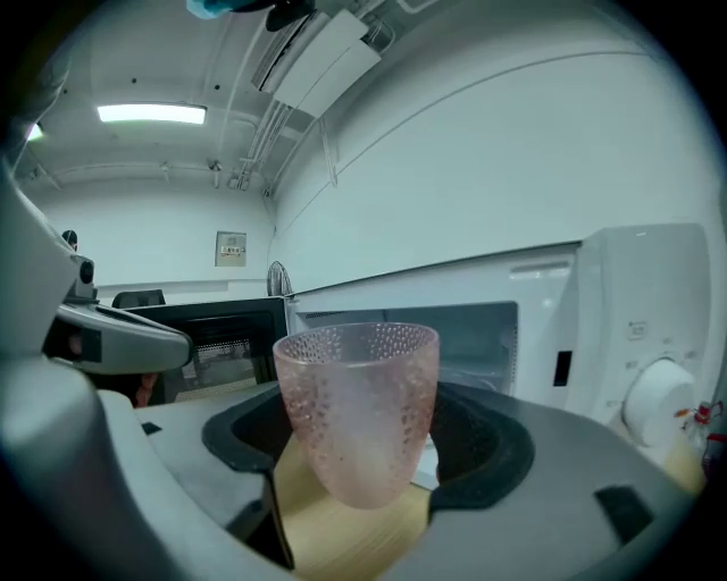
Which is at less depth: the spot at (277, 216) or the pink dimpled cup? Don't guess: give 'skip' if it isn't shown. the pink dimpled cup
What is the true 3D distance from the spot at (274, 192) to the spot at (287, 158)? 81.8 centimetres
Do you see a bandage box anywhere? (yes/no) no
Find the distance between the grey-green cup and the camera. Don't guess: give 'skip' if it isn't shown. skip
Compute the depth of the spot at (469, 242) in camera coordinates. 66.5 centimetres
